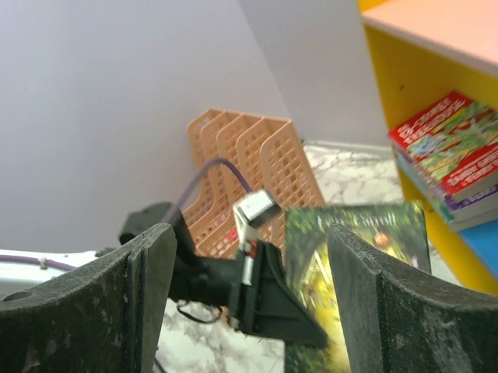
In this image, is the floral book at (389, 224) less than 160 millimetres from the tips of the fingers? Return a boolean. False
